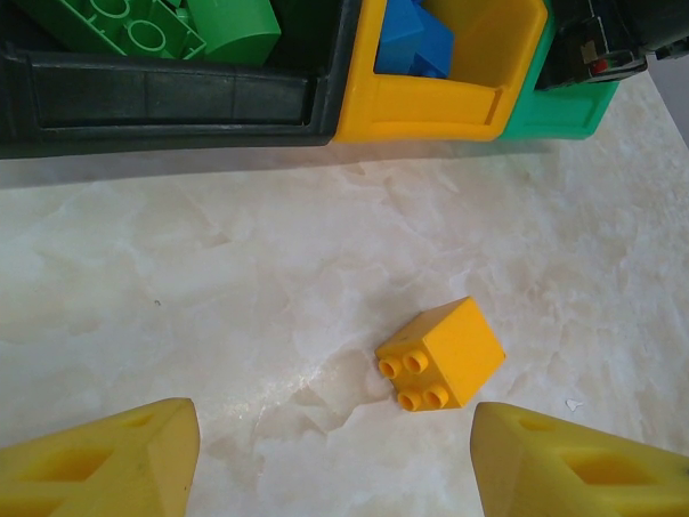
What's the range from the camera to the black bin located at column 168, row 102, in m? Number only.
0.142
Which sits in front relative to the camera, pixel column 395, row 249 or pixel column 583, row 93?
pixel column 395, row 249
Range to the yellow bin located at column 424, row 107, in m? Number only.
0.212
